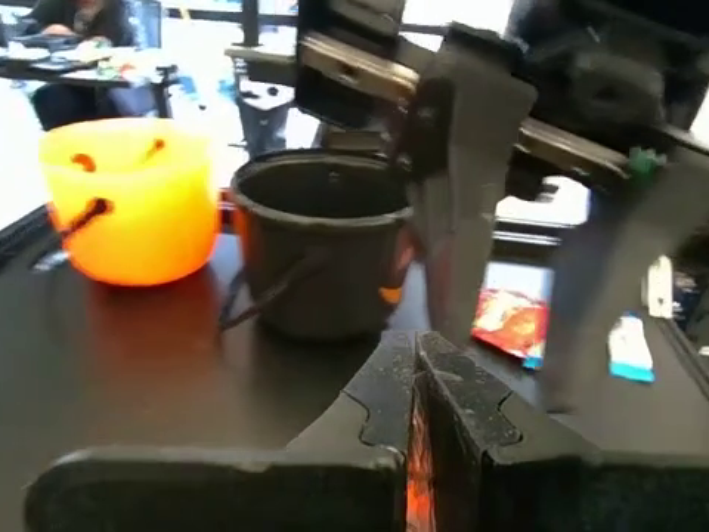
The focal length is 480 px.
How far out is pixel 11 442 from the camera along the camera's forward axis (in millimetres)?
326

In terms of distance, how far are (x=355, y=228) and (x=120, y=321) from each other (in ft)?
0.836

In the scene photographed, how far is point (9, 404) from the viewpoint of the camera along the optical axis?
0.355 metres

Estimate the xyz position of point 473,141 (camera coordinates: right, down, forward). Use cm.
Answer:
(3.3, -3.5, 13.4)

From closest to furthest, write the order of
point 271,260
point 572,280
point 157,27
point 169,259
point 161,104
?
point 572,280, point 271,260, point 169,259, point 161,104, point 157,27

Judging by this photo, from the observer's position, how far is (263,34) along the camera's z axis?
102.8cm

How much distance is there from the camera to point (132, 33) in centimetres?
216.4

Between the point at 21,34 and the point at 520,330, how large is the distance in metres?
2.400

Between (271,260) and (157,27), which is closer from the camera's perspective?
(271,260)

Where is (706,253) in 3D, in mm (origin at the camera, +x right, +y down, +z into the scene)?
(134, -5, 181)

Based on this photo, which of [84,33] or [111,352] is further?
[84,33]

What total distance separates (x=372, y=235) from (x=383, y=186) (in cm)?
13.4

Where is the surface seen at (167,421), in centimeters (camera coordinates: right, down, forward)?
(-13.9, 11.6, 35.1)

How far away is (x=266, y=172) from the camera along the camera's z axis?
1.505 feet

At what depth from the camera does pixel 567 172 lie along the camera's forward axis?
159 millimetres

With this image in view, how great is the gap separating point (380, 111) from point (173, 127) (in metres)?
0.458

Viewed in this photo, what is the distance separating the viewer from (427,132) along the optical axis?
0.144m

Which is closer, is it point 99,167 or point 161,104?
point 99,167

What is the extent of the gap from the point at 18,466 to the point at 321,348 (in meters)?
0.235

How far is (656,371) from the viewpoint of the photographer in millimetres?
434

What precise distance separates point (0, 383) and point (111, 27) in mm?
2274

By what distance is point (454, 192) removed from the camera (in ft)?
0.446

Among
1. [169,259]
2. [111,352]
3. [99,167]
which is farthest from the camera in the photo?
[99,167]
